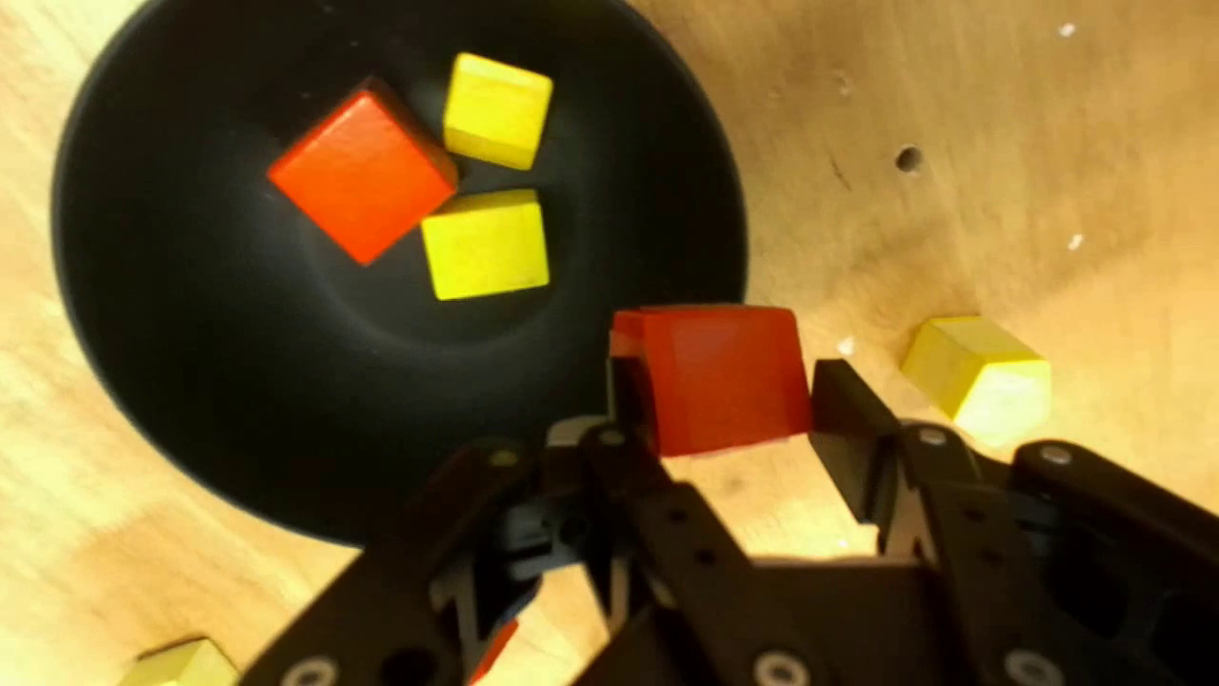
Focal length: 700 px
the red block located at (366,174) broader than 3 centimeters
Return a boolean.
True
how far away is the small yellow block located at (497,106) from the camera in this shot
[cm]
20.3 centimeters
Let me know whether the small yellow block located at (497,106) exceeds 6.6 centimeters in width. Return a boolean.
False
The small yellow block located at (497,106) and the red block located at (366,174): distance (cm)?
4.2 centimeters
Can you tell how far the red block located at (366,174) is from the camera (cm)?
19.7 centimeters
